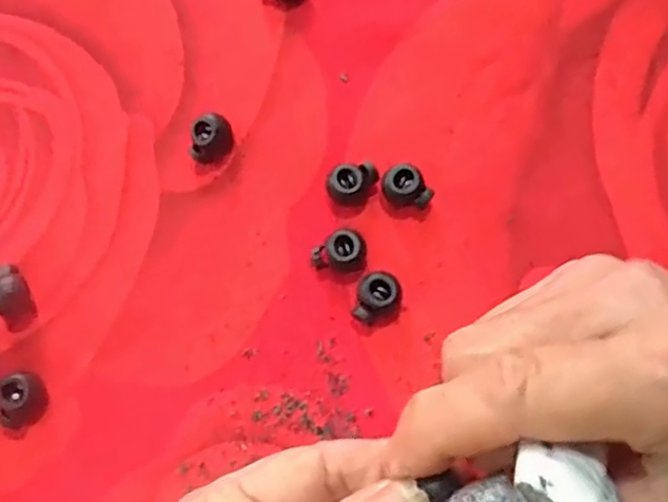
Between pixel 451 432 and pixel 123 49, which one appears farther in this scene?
pixel 123 49

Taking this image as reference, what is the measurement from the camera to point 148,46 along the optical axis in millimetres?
280

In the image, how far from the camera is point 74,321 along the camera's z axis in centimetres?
25.4

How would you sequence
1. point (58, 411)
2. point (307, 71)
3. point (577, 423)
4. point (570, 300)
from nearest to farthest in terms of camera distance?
point (577, 423)
point (570, 300)
point (58, 411)
point (307, 71)

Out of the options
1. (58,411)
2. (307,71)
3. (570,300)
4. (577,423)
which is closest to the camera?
(577,423)

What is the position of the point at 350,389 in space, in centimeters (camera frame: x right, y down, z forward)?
(0.6, 4.9, 24.2)

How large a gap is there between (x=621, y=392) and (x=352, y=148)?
0.484 ft

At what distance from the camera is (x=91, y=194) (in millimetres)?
267

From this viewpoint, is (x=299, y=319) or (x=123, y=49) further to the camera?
(x=123, y=49)

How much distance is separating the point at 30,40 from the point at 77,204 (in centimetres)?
7.5

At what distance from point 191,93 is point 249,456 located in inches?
5.60

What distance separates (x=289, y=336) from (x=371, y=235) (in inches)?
1.89

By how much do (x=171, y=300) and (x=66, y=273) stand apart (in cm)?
4.1

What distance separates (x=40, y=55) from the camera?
0.281 metres

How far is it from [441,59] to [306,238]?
91mm

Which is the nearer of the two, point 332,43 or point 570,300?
point 570,300

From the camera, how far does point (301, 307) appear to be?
0.251 meters

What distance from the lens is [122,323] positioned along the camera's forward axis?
0.253 metres

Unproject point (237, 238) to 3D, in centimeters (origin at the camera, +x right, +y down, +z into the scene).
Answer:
(-3.7, -0.5, 26.0)

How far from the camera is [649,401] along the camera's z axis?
14.3 cm

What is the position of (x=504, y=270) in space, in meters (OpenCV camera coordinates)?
(0.062, 0.007, 0.249)

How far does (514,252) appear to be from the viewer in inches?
9.86

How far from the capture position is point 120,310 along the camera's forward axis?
0.254 m
